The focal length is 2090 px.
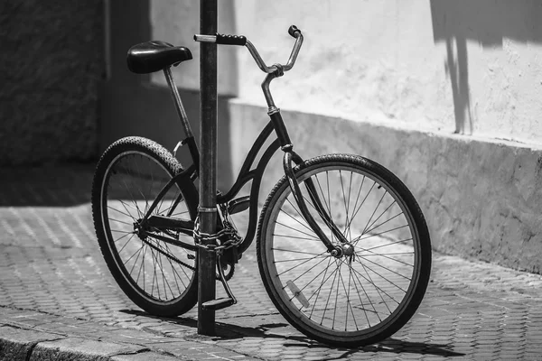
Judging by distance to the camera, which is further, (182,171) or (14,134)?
(14,134)

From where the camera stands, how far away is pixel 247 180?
9.59 meters

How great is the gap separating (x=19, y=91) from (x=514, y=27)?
947 centimetres

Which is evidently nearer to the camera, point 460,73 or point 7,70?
point 460,73

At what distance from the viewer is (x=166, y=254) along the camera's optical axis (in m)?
10.4

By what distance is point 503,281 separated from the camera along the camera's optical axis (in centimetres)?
1170

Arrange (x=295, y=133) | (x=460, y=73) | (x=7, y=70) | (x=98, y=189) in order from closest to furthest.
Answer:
1. (x=98, y=189)
2. (x=460, y=73)
3. (x=295, y=133)
4. (x=7, y=70)

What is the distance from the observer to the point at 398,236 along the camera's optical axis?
13941mm

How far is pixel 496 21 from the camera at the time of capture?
12257 millimetres

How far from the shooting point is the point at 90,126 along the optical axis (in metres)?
21.2

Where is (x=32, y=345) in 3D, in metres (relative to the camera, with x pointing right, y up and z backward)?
(-1.05, -0.72, -9.16)

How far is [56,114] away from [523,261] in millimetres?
9790

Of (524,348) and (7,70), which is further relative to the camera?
(7,70)

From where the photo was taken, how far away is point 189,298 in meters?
9.94

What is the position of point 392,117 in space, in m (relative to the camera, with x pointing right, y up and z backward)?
(0.82, 0.43, -14.19)

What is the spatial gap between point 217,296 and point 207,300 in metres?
1.68

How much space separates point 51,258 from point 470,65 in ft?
9.51

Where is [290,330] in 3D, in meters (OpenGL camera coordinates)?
(0.09, -0.69, -9.66)

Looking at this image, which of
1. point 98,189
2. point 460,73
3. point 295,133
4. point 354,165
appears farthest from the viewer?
point 295,133

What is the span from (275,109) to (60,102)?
12.0 meters

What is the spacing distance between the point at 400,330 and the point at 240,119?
7544mm

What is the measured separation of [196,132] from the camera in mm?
18522

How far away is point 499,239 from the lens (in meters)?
12.3
